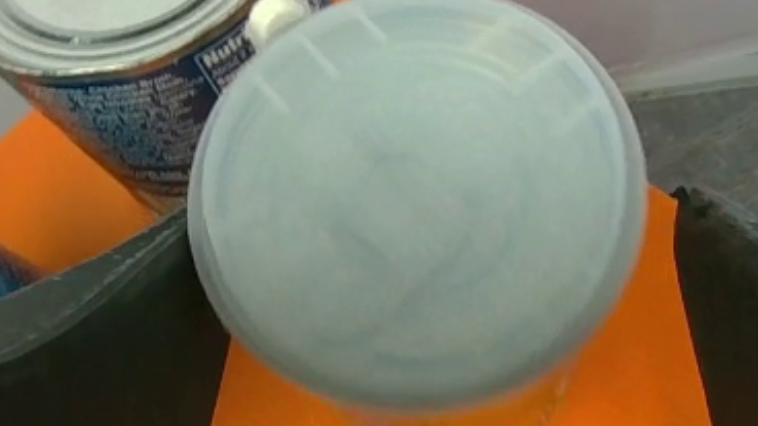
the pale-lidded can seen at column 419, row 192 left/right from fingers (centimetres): 0.5 to the left
